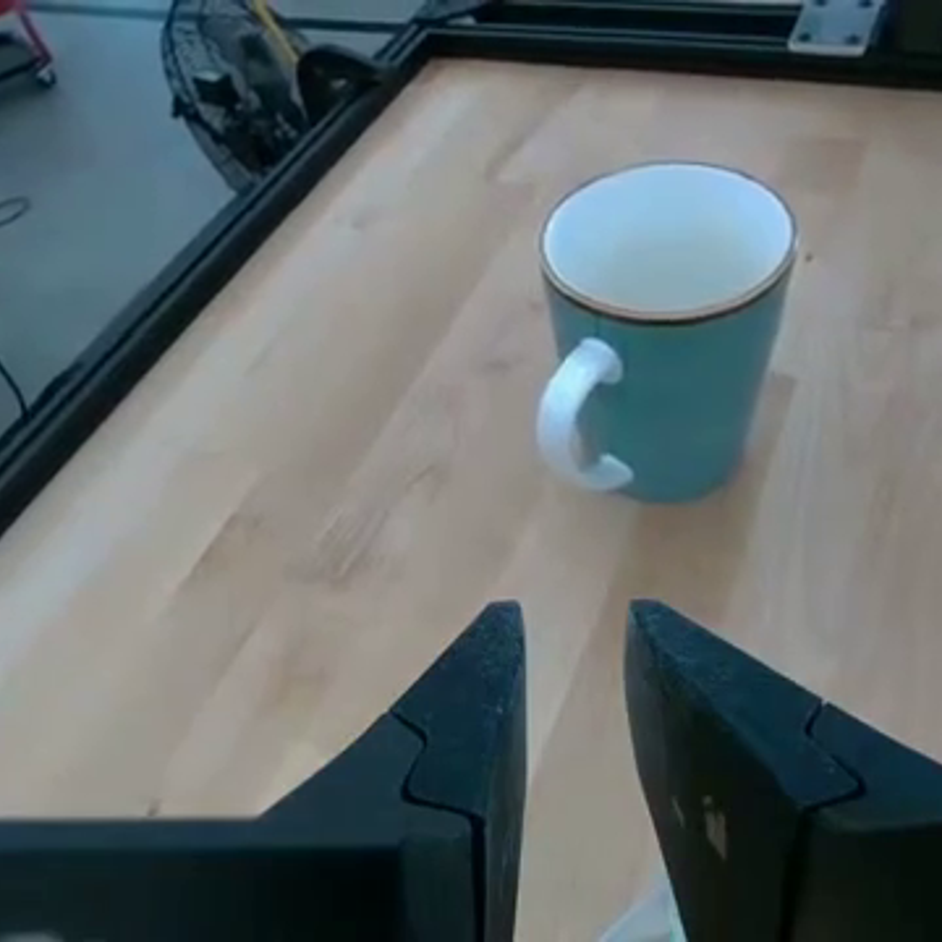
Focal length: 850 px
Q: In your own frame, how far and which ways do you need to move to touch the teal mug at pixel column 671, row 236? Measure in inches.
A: 2.2 to the right, 1.3 up, 9.0 forward
